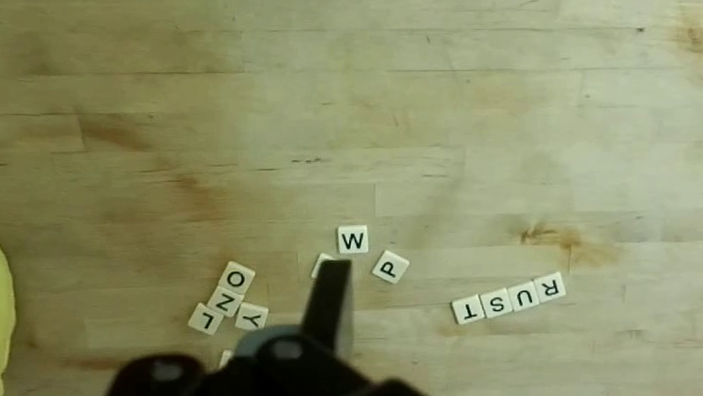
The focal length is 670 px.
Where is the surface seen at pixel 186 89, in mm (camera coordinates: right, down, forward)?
(-95, -63, 399)

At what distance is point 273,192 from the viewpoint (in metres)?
0.422

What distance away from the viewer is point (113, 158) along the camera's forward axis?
1.366 feet

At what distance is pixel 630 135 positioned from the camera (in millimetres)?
404

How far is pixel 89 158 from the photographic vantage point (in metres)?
0.417

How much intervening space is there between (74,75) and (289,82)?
0.121m

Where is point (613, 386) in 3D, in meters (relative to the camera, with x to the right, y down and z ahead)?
(0.192, 0.138, 0.475)

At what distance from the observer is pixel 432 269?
1.447ft

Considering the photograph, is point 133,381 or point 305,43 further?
point 305,43

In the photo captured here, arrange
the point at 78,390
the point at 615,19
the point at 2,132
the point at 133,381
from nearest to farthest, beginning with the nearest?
the point at 133,381, the point at 615,19, the point at 2,132, the point at 78,390

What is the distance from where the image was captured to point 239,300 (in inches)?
17.59

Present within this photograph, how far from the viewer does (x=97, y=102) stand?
403mm

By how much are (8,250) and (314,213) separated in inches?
7.63

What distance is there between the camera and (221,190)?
0.422 metres

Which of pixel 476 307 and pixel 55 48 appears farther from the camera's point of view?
pixel 476 307

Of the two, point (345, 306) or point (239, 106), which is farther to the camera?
point (239, 106)

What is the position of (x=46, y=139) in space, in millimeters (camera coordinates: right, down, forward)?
(-179, -34, 413)

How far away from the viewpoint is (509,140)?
0.406m

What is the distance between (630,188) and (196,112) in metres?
0.273

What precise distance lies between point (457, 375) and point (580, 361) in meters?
0.089

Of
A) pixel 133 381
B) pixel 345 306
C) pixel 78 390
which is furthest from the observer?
pixel 78 390

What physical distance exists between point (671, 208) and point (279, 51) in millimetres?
266

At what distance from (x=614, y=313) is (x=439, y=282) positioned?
4.98 inches
